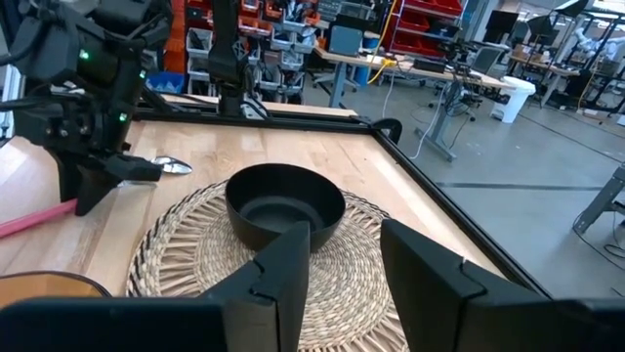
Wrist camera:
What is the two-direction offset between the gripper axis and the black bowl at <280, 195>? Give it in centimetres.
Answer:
Move 6 centimetres to the left and 14 centimetres down.
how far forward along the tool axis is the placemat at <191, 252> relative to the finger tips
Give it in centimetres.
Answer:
Approximately 23 centimetres.
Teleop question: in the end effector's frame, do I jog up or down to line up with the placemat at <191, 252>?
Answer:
To aim directly at the placemat at <191, 252>, the end effector must shift, in its own frame, down.
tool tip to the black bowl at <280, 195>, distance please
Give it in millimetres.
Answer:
It's 392 millimetres.
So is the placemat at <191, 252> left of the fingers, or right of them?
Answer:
Left for the placemat at <191, 252>.
